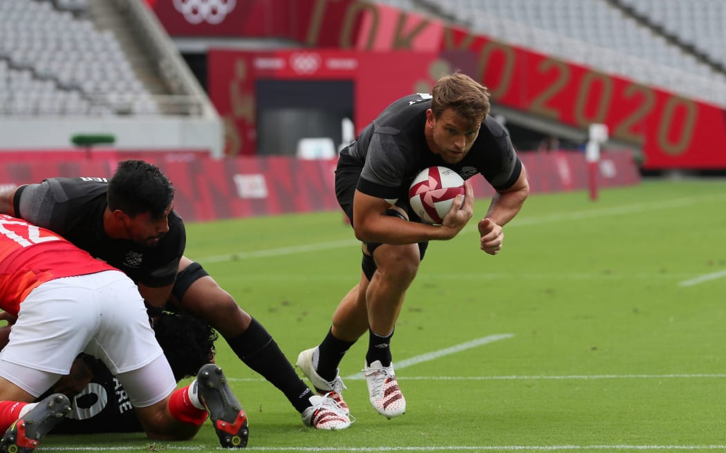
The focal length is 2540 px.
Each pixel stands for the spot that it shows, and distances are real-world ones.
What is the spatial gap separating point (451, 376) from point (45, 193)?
458 centimetres

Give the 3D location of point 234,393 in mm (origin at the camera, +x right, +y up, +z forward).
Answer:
(-763, -993, 15086)

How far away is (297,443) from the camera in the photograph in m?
11.7

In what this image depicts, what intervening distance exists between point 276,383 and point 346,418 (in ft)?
1.37

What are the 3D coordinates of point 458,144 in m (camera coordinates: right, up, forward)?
(0.46, 0.40, 12.31)

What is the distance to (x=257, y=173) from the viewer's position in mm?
50000

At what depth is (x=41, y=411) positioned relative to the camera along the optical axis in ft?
33.6

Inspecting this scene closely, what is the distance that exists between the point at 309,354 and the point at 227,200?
33.6 meters

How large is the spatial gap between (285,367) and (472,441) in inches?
59.5

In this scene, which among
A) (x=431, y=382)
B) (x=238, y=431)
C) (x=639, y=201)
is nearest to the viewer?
(x=238, y=431)

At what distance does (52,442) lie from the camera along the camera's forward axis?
39.0 ft

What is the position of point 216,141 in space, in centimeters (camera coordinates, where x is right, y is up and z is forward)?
(-417, 240, 7200)

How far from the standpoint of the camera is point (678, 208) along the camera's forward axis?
55.3m

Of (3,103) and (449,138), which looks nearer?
(449,138)

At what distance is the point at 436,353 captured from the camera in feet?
59.2

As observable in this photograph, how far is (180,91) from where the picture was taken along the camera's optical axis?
75.3 m

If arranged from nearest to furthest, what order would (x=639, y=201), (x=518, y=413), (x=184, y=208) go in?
(x=518, y=413)
(x=184, y=208)
(x=639, y=201)

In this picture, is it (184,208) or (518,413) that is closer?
(518,413)

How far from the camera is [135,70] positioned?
75.6 m

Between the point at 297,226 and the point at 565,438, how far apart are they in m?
33.1

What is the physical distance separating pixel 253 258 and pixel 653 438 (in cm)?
2177

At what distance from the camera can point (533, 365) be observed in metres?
16.8

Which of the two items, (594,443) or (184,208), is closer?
(594,443)
